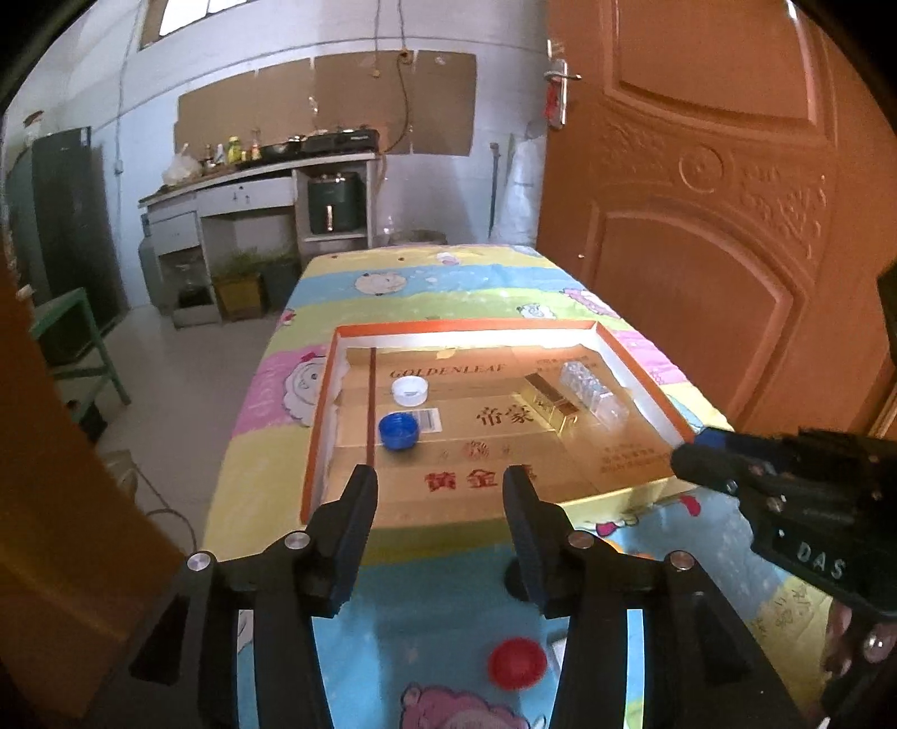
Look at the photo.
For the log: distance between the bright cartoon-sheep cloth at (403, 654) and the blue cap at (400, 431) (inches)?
Somewhere around 6.2 inches.
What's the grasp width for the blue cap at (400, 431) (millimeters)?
I'd estimate 29 millimeters.
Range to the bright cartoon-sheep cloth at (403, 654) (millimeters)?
Approximately 143 millimeters.
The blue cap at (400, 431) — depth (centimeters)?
Approximately 25.6 centimeters.
